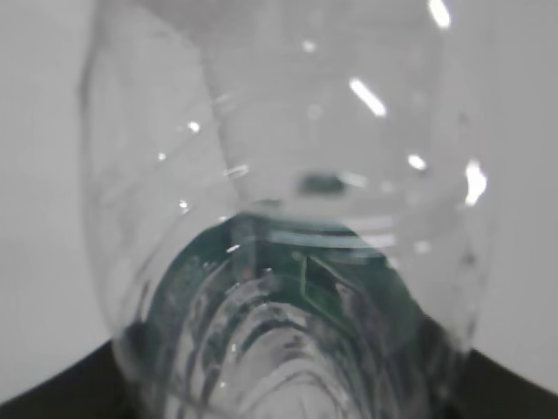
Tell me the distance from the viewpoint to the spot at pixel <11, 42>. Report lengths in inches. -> 15.3
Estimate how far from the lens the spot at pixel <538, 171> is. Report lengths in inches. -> 12.4
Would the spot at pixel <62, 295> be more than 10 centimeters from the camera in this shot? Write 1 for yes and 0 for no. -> 1
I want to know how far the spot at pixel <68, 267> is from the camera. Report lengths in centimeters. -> 35.7
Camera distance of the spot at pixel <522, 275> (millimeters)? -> 317
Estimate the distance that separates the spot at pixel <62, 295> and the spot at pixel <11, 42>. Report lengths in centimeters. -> 23.1
